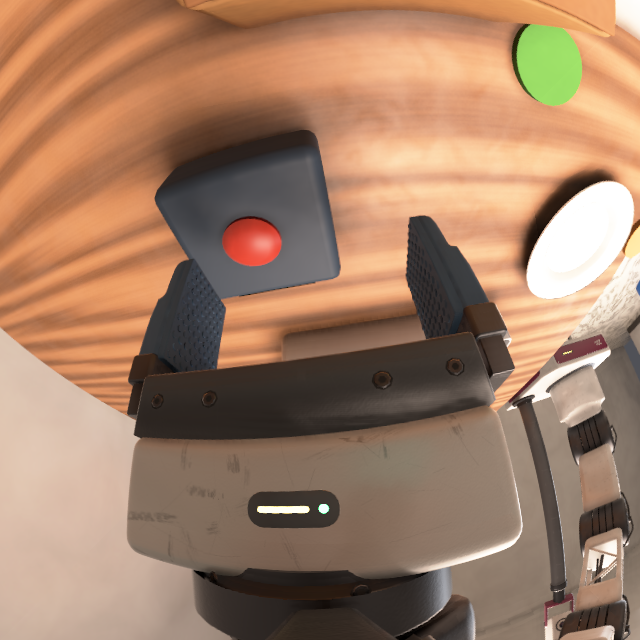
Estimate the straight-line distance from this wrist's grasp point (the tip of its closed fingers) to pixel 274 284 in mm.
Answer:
72

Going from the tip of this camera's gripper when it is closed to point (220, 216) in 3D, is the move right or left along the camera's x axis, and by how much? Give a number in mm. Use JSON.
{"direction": "left", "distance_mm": 50}

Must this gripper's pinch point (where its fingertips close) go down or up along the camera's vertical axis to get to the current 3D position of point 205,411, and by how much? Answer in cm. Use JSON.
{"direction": "down", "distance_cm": 4.8}

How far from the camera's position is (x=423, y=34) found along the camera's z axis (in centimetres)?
9.7

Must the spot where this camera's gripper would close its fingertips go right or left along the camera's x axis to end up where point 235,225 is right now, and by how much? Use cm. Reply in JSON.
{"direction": "left", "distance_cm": 4.1}

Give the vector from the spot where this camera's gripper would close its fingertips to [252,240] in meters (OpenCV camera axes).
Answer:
(-0.032, -0.021, 0.027)

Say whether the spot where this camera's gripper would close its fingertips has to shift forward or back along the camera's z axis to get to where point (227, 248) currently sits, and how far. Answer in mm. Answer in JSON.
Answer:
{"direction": "forward", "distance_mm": 32}

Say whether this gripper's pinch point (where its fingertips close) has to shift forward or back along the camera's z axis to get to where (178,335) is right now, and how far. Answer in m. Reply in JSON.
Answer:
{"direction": "back", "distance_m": 0.030}

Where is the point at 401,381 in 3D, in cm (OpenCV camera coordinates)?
(1.8, 1.4, 6.2)

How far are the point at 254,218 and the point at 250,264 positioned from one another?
3.2cm

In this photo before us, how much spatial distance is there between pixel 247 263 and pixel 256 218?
0.03 meters

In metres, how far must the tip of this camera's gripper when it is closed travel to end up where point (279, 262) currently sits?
0.06

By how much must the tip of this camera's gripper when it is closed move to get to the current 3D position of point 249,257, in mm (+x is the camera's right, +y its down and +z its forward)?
(-36, -13, 37)

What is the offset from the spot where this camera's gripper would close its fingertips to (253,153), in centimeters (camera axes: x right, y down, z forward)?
(-2.8, -6.3, 0.1)

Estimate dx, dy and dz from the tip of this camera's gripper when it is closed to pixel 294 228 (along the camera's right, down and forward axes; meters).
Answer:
(-0.008, -0.029, 0.032)

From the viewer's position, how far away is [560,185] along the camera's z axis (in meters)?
0.17

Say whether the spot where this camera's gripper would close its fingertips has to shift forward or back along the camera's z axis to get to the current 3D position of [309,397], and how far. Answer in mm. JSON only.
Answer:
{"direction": "back", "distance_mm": 65}

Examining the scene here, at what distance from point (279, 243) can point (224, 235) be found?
33 mm

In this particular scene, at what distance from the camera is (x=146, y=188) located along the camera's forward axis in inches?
6.58

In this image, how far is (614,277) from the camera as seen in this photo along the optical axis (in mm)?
1302
